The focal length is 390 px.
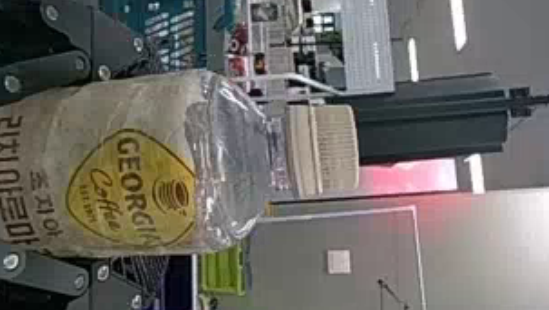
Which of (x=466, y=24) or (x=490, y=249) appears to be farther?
(x=466, y=24)

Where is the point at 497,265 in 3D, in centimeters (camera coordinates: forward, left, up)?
(200.0, -121.1, -60.1)

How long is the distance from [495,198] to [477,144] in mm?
732

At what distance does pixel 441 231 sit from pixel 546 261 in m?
0.581

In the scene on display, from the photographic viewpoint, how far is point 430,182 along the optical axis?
85.82 inches

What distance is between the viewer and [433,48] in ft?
16.405

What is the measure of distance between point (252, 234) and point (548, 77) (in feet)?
7.667

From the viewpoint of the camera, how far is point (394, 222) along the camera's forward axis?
84.12 inches

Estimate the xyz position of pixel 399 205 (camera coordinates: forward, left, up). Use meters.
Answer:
(2.142, -0.703, -0.285)

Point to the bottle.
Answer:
(169, 165)

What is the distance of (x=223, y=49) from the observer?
57.3cm

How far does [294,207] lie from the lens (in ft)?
7.422

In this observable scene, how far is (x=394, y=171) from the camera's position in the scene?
2218mm

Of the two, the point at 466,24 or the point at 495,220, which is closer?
the point at 495,220

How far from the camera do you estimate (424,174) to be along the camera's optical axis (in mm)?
2189

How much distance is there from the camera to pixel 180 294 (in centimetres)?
200.1

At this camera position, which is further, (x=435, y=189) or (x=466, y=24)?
(x=466, y=24)

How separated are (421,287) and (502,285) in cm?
47.0
